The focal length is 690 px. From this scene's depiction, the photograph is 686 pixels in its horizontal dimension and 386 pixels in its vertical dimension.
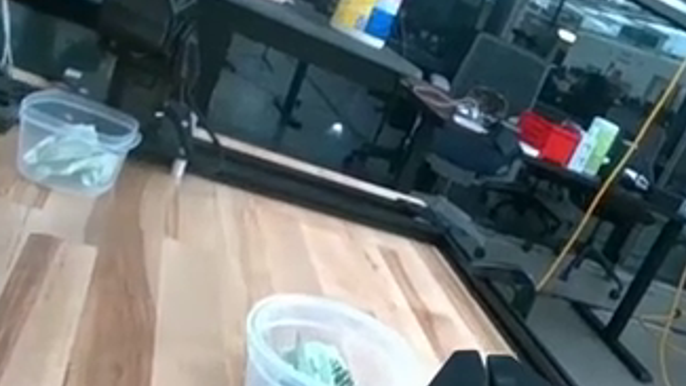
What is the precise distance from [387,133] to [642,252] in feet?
5.426

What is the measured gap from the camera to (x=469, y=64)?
3.303 meters

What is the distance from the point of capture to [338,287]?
614 millimetres

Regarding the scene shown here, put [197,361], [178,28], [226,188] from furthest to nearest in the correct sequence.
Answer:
[226,188]
[178,28]
[197,361]

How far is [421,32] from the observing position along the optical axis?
3.631 meters

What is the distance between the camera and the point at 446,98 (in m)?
2.853

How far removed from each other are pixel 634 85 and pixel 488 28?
1.006 metres

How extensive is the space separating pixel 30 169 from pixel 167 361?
0.250 m

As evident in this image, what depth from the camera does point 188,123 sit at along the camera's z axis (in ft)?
2.425

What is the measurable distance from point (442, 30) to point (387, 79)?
8.012ft

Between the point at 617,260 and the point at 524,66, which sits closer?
the point at 524,66

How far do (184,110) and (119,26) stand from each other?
0.111m

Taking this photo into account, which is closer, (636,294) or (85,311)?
(85,311)

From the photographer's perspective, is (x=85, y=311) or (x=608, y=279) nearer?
(x=85, y=311)

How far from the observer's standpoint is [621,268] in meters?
3.797

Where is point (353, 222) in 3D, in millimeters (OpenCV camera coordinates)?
(15, 36, 803)

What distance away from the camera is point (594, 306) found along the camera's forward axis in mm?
3582

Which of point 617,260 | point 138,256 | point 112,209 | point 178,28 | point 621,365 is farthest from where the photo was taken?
point 617,260

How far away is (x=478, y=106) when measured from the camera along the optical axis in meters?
2.879

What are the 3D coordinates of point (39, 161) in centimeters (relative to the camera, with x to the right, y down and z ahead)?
(-24.1, -2.3, 58.6)

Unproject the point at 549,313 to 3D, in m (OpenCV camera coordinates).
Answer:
(1.085, 0.627, 3.436)

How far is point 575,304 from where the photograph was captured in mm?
3587

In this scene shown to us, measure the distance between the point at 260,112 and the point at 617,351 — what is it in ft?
7.053
